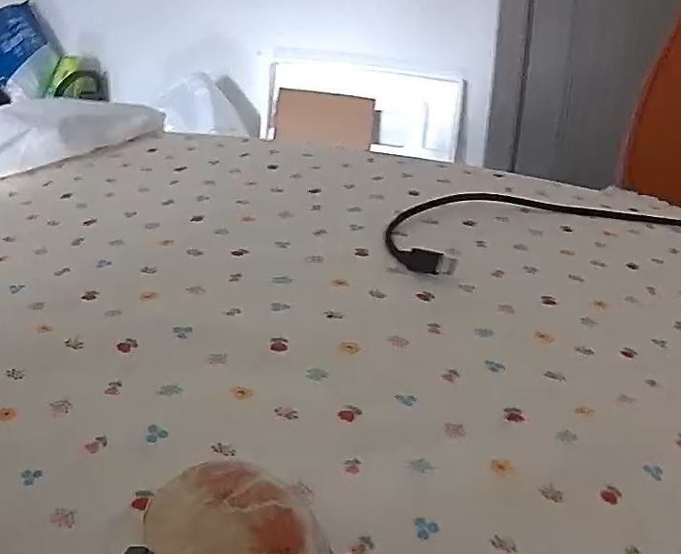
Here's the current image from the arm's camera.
What distance separates the point at (111, 228) from the camera?
(1) 34.4 cm (2) 49.6 cm
Answer:
1
Looking at this photo, what's the depth of the point at (569, 235)?
(1) 36.6 cm (2) 20.0 cm
Answer:
1
Depth of the point at (396, 214) from the viewer?
(1) 17.6 cm (2) 4.0 cm (3) 8.4 cm (4) 37.2 cm
Answer:
4
Check which of the point at (649, 173) and the point at (418, 292) is farther from the camera.
(1) the point at (649, 173) (2) the point at (418, 292)
Answer:
1
